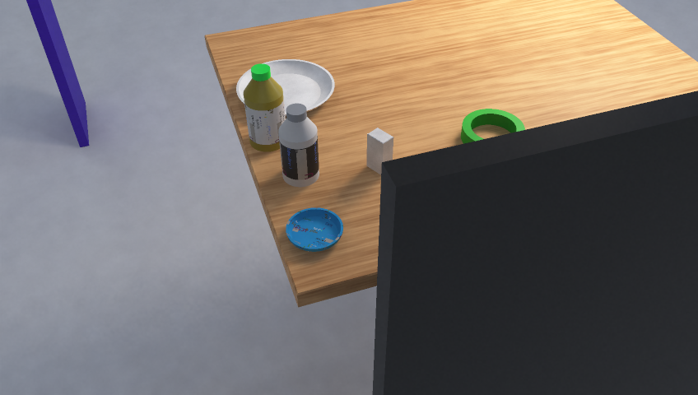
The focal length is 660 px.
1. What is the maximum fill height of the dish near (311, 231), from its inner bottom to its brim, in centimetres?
1.1
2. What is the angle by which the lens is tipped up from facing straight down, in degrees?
47
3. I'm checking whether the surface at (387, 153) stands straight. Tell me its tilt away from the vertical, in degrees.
0
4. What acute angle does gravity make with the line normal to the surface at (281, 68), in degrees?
31
